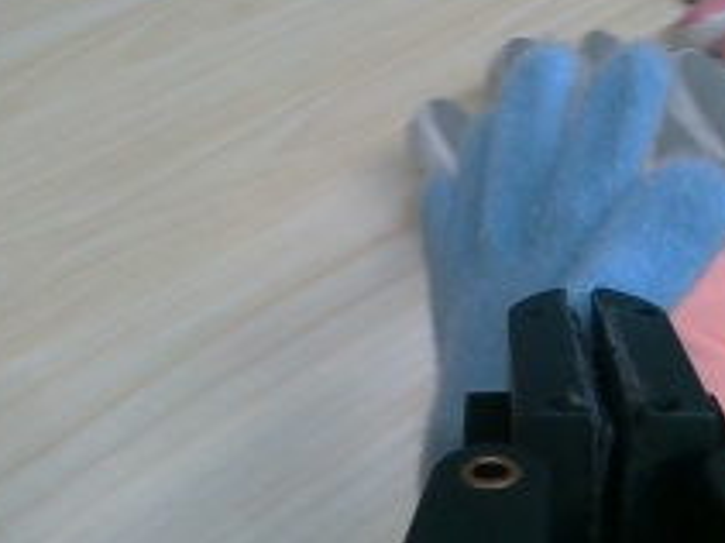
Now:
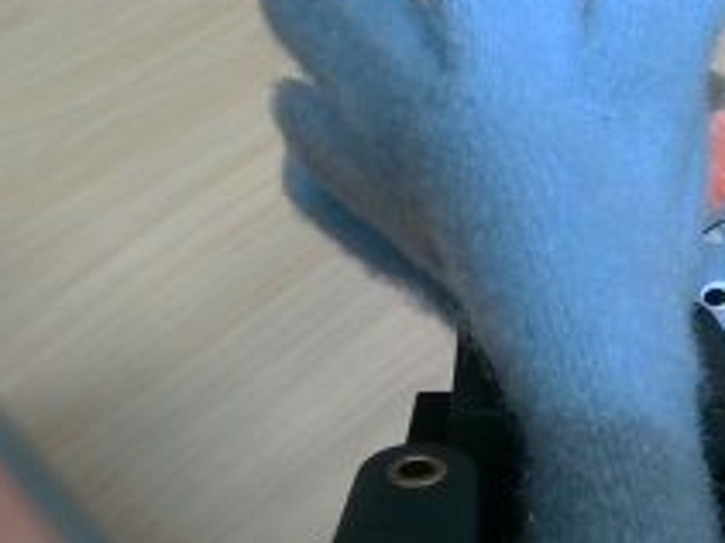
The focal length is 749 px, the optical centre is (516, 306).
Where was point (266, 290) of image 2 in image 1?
[250, 505]
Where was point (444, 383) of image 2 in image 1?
out of view
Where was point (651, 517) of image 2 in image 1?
moved
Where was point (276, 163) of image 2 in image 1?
[288, 322]
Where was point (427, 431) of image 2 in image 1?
on the gripper
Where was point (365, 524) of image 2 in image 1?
on the gripper
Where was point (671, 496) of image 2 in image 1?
moved
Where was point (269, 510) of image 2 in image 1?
out of view
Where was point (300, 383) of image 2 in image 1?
out of view
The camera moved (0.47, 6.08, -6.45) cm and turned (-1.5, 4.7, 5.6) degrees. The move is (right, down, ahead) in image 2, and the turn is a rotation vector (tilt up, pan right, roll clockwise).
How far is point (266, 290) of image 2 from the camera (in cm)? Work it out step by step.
Same point in image 1: (250, 505)
Lens distortion: small
With the camera's turn undone = (250, 505) rotated by (1.5, -4.7, -5.6) degrees = (201, 519)
Disparity in y = 519 - 290 = 229 px
Pixels from centre = 519 - 306 = 213 px
Depth = (focal length · move down - pixels from centre · move ahead) / disparity = (749 · 6.08 - 213 · (-6.45)) / 229 = (4553.92 - (-1373.85)) / 229 = 5927.77 / 229 = 25.9 cm
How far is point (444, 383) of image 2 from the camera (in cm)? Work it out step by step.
Same point in image 1: out of view, so can't triangulate
Estimated depth ≈ 24.8 cm
